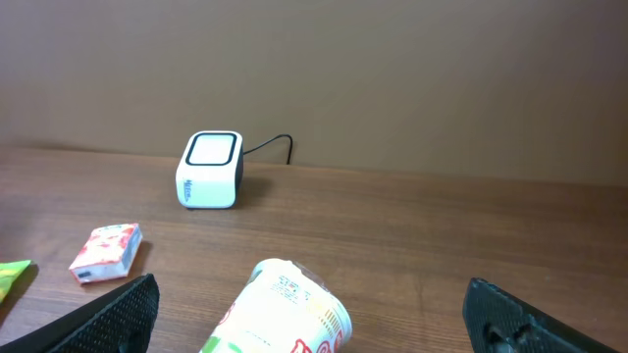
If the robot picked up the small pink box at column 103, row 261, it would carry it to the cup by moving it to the right in the frame.
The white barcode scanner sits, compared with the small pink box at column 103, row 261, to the right in the photo.
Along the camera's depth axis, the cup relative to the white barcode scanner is closer.
